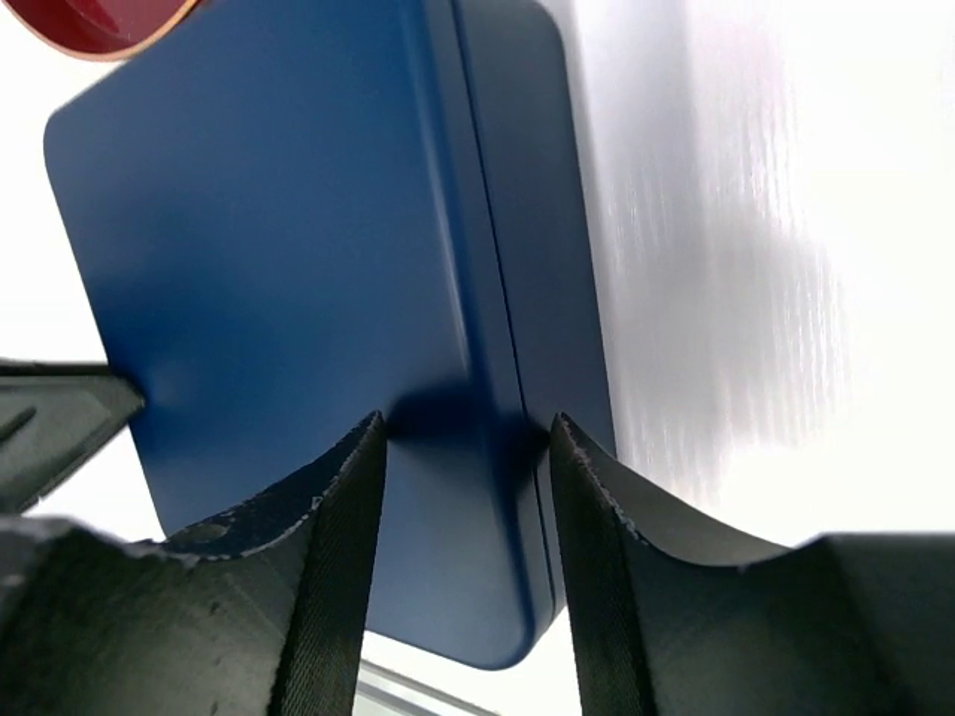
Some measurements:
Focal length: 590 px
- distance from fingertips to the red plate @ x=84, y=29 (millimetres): 267
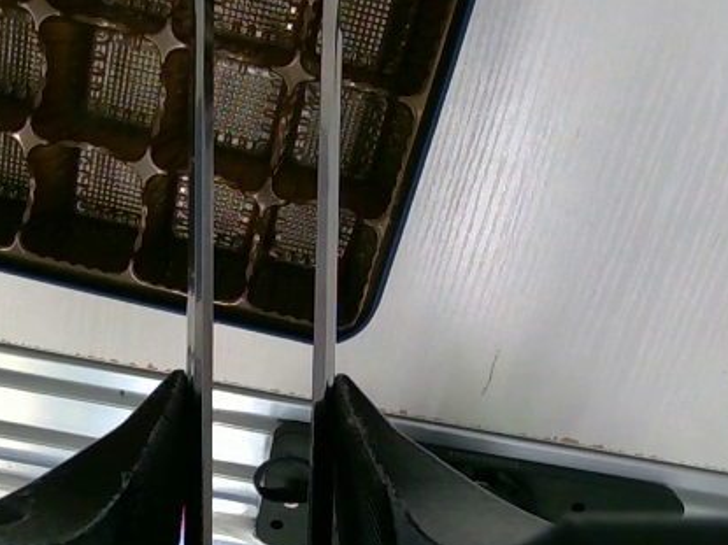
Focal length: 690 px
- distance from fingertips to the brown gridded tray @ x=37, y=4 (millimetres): 152
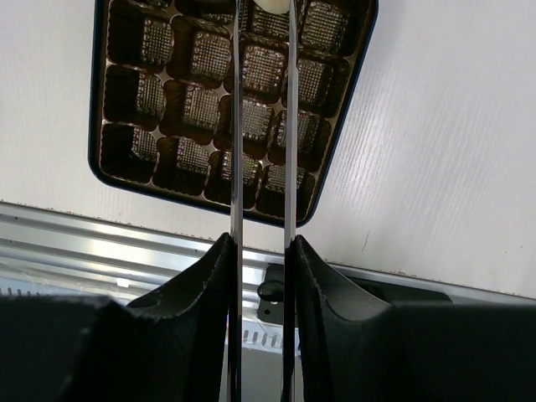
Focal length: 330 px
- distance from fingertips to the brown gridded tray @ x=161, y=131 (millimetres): 145
